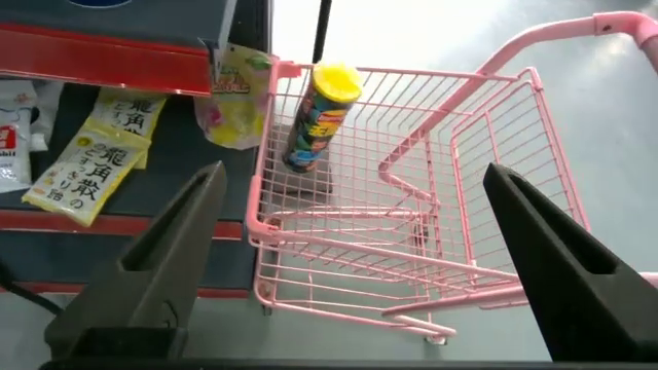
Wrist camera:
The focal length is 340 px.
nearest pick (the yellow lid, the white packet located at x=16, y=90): yellow lid
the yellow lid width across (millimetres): 60
